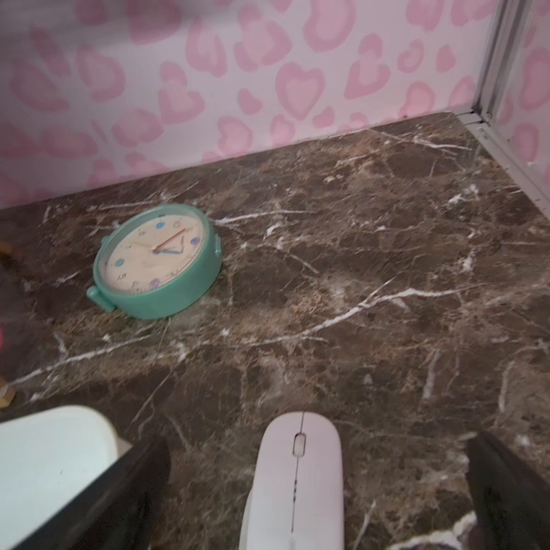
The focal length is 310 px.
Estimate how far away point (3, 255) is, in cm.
41.0
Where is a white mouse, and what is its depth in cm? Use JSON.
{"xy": [293, 518], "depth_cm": 18.1}
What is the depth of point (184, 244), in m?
0.333
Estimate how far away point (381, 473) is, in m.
0.216
